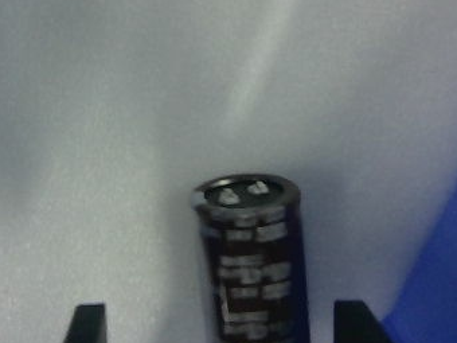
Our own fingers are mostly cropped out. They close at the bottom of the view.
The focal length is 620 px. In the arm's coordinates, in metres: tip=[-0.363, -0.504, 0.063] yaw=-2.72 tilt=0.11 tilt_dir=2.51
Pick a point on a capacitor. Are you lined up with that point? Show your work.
Capacitor: at (254, 281)
Where the gripper would land: (200, 252)
Error right in the picture ≈ 0.017 m
Error up in the picture ≈ -0.009 m
Picture right, in the arm's axes = (cos(yaw), sin(yaw)) = (cos(-2.72), sin(-2.72)) = (-0.912, -0.409)
Picture up, in the arm's axes = (-sin(yaw), cos(yaw)) = (0.409, -0.912)
Move = error right * picture right + error up * picture up = 0.017 * (-0.912, -0.409) + (-0.009) * (0.409, -0.912) = (-0.019, 0.001) m
Goal = tip + move = (-0.363, -0.504) + (-0.019, 0.001) = (-0.382, -0.503) m
Length of the move = sqrt((-0.019)^2 + 0.001^2) = 0.019 m
Lined up (within 0.02 m)? 0.019 < 0.02, so yes
